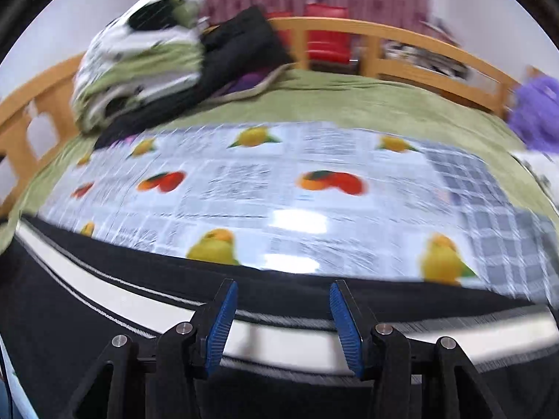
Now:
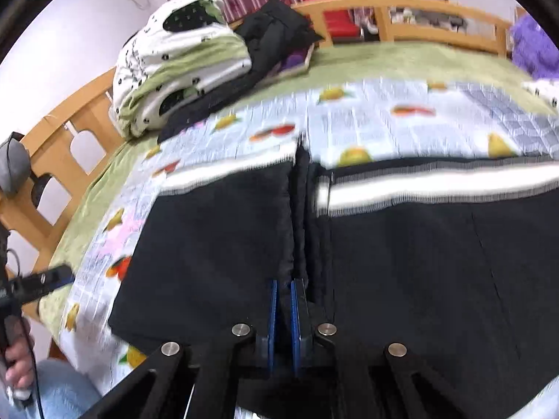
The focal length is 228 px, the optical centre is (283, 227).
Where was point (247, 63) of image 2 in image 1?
[193, 78]
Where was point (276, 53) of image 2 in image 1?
[227, 71]
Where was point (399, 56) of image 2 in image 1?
[372, 95]
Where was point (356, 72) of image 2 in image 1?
[307, 107]
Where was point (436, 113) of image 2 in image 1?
[368, 188]
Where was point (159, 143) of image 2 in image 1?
[93, 150]
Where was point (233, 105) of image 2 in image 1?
[168, 123]
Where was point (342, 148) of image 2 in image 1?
[208, 226]
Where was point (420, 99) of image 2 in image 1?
[360, 160]
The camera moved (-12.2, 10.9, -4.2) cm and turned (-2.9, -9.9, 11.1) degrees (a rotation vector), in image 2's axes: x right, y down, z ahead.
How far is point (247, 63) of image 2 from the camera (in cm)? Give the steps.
In image 1: (193, 78)
Lens distortion: too large to triangulate
Depth ≈ 52.5 cm
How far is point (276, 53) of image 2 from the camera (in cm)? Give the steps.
In image 1: (227, 71)
Lens distortion: too large to triangulate
Depth ≈ 53.0 cm
